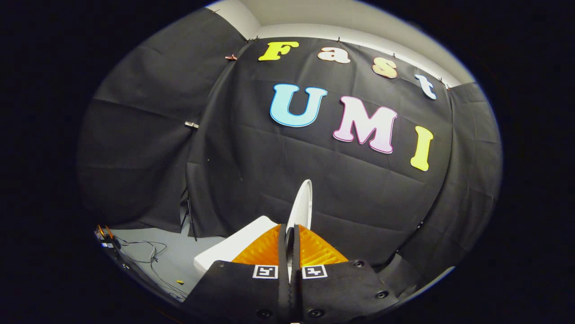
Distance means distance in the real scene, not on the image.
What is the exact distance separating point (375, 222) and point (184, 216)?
4.853 feet

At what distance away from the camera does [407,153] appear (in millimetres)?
681

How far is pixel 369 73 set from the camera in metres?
0.72

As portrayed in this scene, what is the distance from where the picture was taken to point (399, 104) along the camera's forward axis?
68.3 centimetres

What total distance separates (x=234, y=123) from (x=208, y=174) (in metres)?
0.48

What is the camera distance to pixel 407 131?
67.7 cm

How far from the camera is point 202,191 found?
3.303 feet

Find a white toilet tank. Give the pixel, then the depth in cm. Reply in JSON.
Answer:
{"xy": [233, 245], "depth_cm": 29.8}

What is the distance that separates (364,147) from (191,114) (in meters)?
1.19

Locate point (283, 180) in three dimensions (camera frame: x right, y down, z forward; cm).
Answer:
(-4.6, 7.9, 84.0)

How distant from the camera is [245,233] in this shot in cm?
37.4

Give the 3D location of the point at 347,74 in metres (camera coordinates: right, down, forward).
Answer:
(0.383, -0.732, 0.755)

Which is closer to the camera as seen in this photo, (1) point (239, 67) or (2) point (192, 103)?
(2) point (192, 103)

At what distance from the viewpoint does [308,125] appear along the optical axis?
2.643 ft

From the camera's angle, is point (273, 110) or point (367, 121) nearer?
point (367, 121)

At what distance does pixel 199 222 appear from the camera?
1.00m

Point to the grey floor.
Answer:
(173, 252)

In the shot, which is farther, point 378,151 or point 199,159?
point 199,159

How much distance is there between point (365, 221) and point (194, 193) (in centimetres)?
125.1
